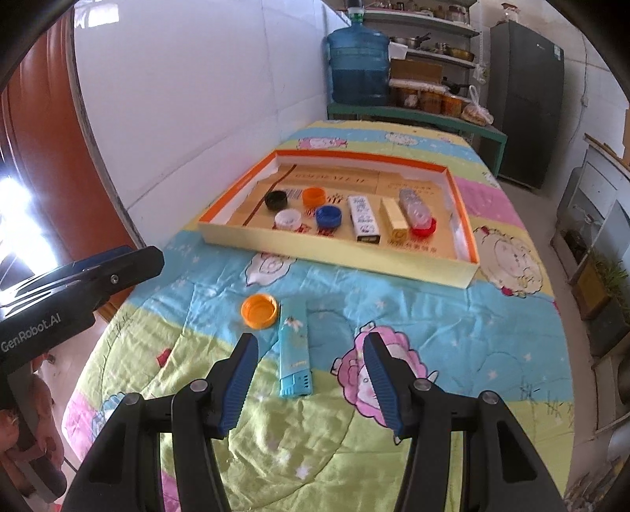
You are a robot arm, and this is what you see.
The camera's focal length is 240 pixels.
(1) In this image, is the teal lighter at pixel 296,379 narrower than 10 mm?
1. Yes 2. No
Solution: 2.
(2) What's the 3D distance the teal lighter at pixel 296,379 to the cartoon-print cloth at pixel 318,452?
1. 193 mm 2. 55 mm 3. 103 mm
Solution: 2.
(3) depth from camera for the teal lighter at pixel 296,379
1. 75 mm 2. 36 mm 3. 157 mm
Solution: 3.
